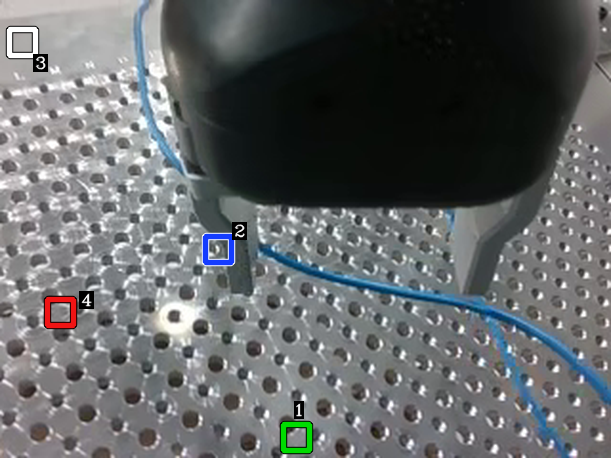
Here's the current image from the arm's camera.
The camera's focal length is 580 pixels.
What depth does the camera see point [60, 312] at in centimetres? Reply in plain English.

Looks like 27.8 cm.

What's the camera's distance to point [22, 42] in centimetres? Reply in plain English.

Its depth is about 35.8 cm.

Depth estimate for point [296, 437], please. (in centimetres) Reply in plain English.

Close to 26.9 cm.

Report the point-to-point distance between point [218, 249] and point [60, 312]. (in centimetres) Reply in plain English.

Somewhere around 8.3 cm.

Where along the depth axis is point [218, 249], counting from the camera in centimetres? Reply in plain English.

Its depth is about 31.3 cm.

